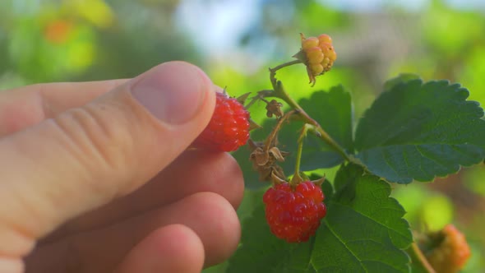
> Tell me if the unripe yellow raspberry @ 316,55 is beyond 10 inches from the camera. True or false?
False.
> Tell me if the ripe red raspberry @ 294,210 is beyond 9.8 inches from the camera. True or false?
False.
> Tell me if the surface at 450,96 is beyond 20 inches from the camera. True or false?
False.
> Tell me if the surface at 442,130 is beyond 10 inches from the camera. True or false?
False.
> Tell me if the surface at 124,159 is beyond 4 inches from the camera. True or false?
True.
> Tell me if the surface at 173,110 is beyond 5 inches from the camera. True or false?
True.
